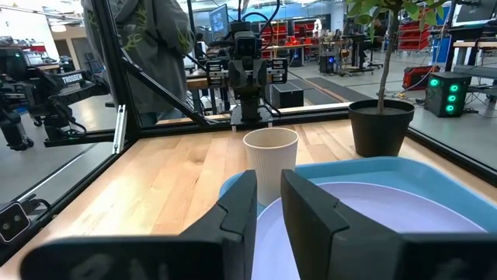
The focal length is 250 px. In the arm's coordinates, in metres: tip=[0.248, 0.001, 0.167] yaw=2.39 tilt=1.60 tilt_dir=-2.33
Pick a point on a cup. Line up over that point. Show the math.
Cup: at (271, 159)
Where the gripper would land: below the image
Gap right in the image ≈ 0.014 m
Gap up in the image ≈ 0.215 m
Image right, in the arm's axes = (cos(yaw), sin(yaw)) = (cos(2.39), sin(2.39)) = (-0.731, 0.683)
Image up, in the arm's axes = (-sin(yaw), cos(yaw)) = (-0.683, -0.731)
Move = gap right · image right + gap up · image up = 0.014 · (-0.731, 0.683) + 0.215 · (-0.683, -0.731) = (-0.157, -0.148) m
New position = tip + move = (0.248, 0.001) + (-0.157, -0.148) = (0.091, -0.147) m
Distance to move = √((-0.157)² + (-0.148)²) = 0.216 m
Already lined up (within 0.02 m)? 0.216 ≥ 0.02, so no
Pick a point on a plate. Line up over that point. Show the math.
Plate: at (373, 210)
Where the gripper would land: below the image
Gap right in the image ≈ 0.156 m
Gap up in the image ≈ 0.211 m
Image right, in the arm's axes = (cos(yaw), sin(yaw)) = (cos(2.39), sin(2.39)) = (-0.731, 0.683)
Image up, in the arm's axes = (-sin(yaw), cos(yaw)) = (-0.683, -0.731)
Move = gap right · image right + gap up · image up = 0.156 · (-0.731, 0.683) + 0.211 · (-0.683, -0.731) = (-0.258, -0.048) m
New position = tip + move = (0.248, 0.001) + (-0.258, -0.048) = (-0.010, -0.047) m
Distance to move = √((-0.258)² + (-0.048)²) = 0.262 m
Already lined up (within 0.02 m)? 0.262 ≥ 0.02, so no
